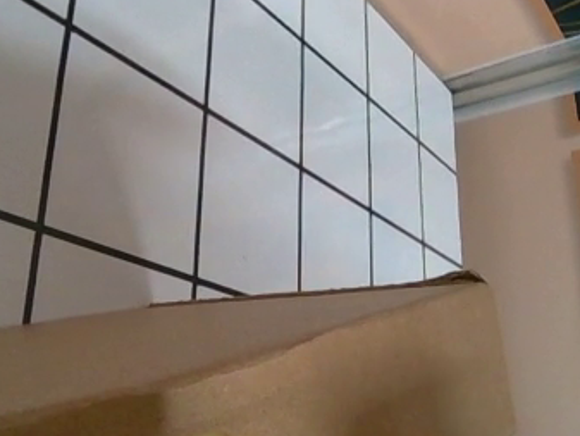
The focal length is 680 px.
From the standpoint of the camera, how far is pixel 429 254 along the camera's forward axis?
633 millimetres

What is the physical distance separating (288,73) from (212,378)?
0.38 metres

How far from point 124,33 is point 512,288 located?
1.738 ft

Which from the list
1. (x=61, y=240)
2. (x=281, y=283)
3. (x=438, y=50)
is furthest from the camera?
(x=438, y=50)

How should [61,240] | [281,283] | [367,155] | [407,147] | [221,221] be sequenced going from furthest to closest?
[407,147]
[367,155]
[281,283]
[221,221]
[61,240]

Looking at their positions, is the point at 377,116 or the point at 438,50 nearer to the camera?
the point at 377,116

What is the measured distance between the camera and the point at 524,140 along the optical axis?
30.66 inches

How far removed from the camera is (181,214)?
1.163 feet

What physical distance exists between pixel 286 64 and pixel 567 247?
398 mm

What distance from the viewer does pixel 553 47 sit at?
754 mm

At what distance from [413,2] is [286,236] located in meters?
0.34

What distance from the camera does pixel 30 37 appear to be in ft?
0.95

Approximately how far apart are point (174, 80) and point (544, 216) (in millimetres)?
502

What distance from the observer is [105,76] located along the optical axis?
0.32 metres

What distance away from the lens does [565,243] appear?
2.372 ft

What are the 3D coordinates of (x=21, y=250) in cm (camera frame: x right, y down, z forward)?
(-10.9, 1.3, 26.7)

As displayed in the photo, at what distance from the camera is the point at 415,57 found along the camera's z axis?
690 mm

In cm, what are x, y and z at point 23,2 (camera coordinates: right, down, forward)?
(-11.8, -9.5, 28.9)

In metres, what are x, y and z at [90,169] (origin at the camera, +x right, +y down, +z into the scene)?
(-0.092, -0.022, 0.307)

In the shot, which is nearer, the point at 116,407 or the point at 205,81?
the point at 116,407

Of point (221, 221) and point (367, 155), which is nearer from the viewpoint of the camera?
point (221, 221)

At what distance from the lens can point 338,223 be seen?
19.59 inches

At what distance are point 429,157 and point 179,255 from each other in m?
0.38
